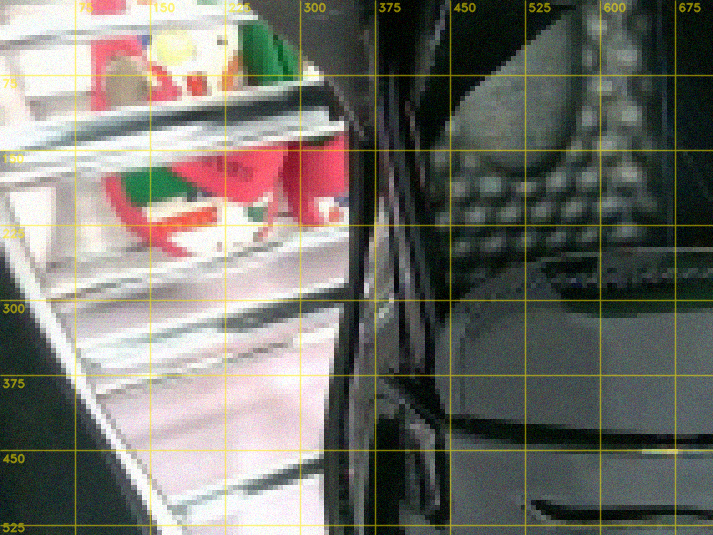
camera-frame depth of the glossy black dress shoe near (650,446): 4.1 inches
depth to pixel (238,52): 17.4 inches
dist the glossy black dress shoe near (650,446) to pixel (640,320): 0.9 inches
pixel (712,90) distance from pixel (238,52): 13.2 inches
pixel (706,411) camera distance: 4.0 inches
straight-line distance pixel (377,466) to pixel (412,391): 1.2 inches
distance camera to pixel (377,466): 5.8 inches
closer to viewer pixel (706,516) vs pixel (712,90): Pixel (706,516)
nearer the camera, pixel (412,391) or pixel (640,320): Pixel (640,320)
